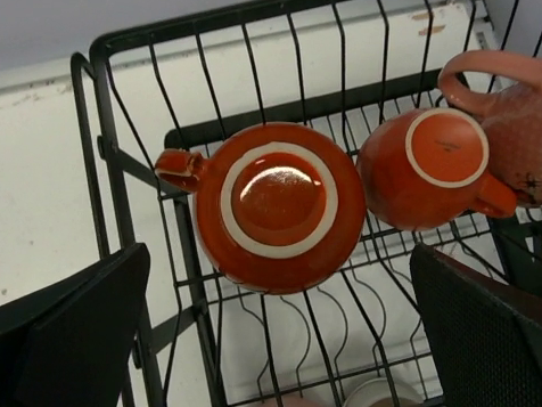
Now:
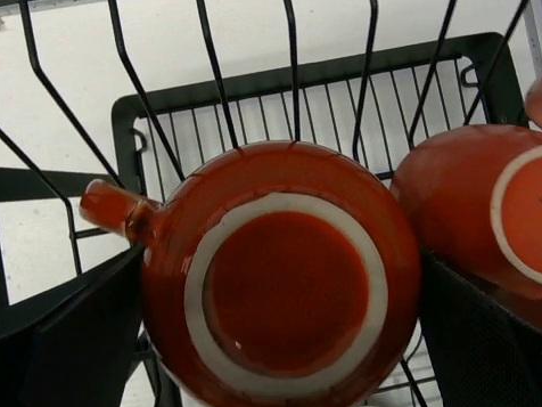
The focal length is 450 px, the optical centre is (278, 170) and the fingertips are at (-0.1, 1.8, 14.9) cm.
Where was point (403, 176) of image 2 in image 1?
[362, 150]
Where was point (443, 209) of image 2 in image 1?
[383, 161]
